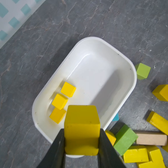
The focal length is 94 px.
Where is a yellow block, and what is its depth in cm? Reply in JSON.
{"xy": [82, 124], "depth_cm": 7.7}
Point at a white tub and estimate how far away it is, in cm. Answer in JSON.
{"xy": [128, 89], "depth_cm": 20.7}
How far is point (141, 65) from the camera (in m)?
0.244
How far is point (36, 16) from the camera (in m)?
0.316
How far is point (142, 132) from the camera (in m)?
0.248
